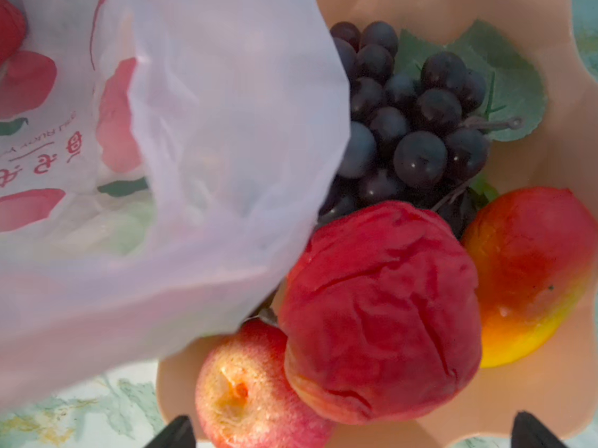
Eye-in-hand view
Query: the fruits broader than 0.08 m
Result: no
